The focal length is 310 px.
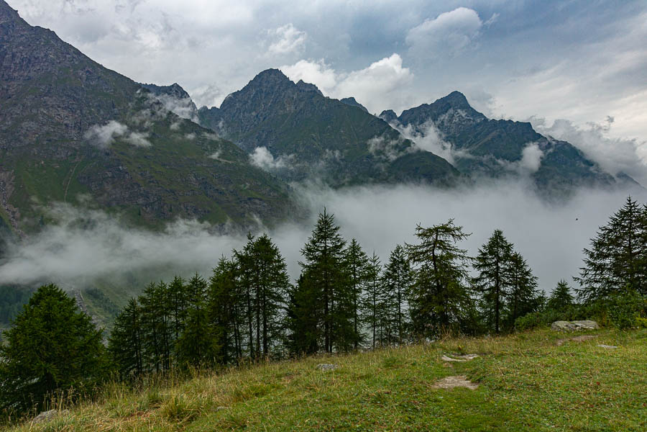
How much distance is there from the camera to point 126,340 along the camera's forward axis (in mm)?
36438

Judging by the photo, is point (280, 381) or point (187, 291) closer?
point (280, 381)

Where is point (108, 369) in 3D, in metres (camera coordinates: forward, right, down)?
(28.50, -19.72, 14.04)

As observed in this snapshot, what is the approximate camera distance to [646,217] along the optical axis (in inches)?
1143

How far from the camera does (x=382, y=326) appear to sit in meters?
40.7

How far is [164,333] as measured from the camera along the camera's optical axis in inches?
1367

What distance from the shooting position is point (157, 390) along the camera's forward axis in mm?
9805

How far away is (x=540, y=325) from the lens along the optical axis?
775 inches

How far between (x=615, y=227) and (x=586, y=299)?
8.36m

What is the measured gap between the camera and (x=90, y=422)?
291 inches

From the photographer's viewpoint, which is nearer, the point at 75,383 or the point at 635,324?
the point at 635,324

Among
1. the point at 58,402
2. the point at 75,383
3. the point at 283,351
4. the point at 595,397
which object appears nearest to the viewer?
the point at 595,397

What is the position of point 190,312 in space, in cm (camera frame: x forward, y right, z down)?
(2538, -1091, 785)

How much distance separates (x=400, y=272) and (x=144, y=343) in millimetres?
31512

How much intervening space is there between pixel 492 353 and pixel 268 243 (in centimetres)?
2258

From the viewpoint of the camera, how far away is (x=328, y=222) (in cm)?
2997

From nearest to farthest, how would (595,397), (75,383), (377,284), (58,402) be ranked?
1. (595,397)
2. (58,402)
3. (75,383)
4. (377,284)

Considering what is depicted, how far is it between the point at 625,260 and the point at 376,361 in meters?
30.8

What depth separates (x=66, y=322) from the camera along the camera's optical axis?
1005 inches

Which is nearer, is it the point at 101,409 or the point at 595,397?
the point at 595,397

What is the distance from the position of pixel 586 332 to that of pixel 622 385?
37.0ft

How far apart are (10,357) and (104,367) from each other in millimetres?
6729

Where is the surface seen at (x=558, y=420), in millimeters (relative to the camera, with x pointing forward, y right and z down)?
(5789, 4394, 3817)
